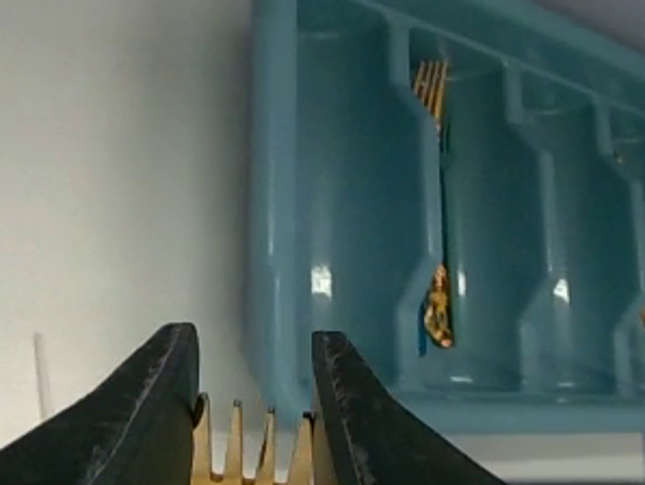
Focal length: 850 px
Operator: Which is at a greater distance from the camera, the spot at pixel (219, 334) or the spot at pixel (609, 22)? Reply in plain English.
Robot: The spot at pixel (609, 22), I'd say.
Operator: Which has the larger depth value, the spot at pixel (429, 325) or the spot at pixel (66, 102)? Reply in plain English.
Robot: the spot at pixel (429, 325)
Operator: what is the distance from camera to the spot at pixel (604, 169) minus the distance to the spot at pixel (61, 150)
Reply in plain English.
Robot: It's 24.7 cm farther away.
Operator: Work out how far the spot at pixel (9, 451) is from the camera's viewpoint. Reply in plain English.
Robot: Roughly 8.7 cm from the viewpoint.
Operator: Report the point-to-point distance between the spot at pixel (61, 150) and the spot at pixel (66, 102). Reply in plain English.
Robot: About 2.7 cm, straight-line.
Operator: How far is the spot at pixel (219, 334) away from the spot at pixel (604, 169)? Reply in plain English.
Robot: roughly 37.1 cm
